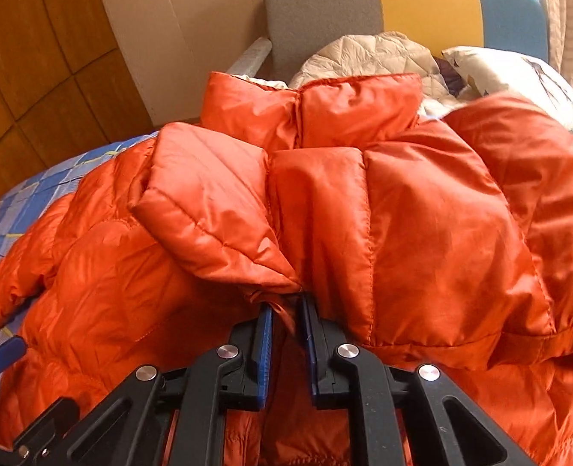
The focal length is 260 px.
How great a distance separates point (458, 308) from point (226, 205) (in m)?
0.09

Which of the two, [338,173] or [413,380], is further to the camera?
[338,173]

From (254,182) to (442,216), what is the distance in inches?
3.05

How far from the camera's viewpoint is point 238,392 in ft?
0.20

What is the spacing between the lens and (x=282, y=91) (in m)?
0.24

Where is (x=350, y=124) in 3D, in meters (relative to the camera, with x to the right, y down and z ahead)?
(0.052, -0.088, 0.199)

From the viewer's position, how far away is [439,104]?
0.49 m

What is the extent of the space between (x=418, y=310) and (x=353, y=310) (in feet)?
0.08

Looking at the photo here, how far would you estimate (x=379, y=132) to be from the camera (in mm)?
202

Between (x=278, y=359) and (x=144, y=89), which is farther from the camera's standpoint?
(x=144, y=89)

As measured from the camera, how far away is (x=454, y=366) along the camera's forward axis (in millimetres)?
84

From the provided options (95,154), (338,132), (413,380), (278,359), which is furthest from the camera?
(95,154)

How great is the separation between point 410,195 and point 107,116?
153.6 centimetres

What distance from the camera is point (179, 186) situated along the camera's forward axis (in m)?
0.08

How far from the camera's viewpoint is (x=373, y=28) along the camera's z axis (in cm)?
61.8

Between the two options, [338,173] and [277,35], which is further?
[277,35]

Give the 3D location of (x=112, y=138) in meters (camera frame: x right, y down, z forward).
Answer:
(-0.947, -0.516, 1.153)

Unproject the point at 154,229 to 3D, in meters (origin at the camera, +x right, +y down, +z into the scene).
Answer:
(-0.041, -0.001, 0.075)

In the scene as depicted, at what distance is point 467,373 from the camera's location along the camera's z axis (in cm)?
8.7

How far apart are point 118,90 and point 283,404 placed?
1.64 m

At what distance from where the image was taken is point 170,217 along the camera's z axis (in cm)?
7.5

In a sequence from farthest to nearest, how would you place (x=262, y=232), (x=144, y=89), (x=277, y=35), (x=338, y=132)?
(x=144, y=89) → (x=277, y=35) → (x=338, y=132) → (x=262, y=232)

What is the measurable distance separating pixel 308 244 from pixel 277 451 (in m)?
0.10
